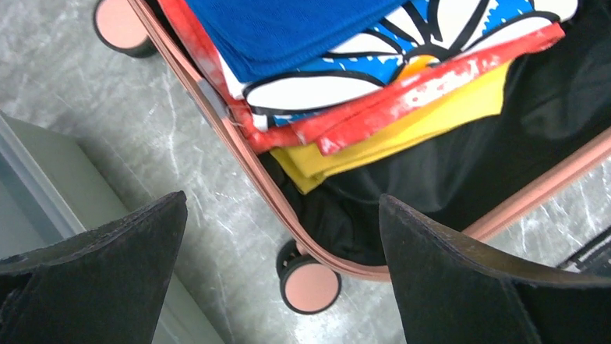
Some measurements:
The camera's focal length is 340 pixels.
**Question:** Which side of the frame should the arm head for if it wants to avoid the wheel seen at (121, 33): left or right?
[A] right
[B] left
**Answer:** A

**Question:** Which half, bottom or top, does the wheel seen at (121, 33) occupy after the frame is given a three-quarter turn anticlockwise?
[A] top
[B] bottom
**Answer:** A

